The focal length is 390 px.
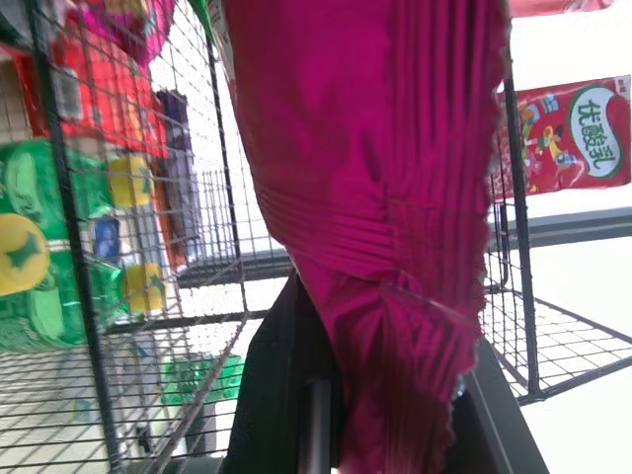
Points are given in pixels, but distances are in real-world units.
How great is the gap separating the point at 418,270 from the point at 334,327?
0.053 feet

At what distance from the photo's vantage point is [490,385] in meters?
0.061

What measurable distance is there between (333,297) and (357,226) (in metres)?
0.012

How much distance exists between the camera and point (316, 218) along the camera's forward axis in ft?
0.203

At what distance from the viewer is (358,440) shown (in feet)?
0.204

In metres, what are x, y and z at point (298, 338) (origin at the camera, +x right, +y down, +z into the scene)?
(-0.003, 0.017, 0.065)

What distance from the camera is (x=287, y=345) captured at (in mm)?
64

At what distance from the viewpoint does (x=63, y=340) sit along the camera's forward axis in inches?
8.91

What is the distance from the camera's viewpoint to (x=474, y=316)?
0.188 ft

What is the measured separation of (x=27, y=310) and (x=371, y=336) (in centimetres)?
22.9

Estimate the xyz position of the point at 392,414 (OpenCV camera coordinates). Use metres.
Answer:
(0.012, 0.027, 0.059)

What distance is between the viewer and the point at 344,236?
6.0 cm

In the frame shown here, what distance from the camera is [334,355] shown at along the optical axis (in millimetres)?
65

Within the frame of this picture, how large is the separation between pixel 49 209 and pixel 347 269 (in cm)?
23.0

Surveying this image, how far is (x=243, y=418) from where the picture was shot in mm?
59

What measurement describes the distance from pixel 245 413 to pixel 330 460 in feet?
0.050

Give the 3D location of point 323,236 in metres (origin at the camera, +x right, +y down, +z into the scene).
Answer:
(0.002, 0.000, 0.062)
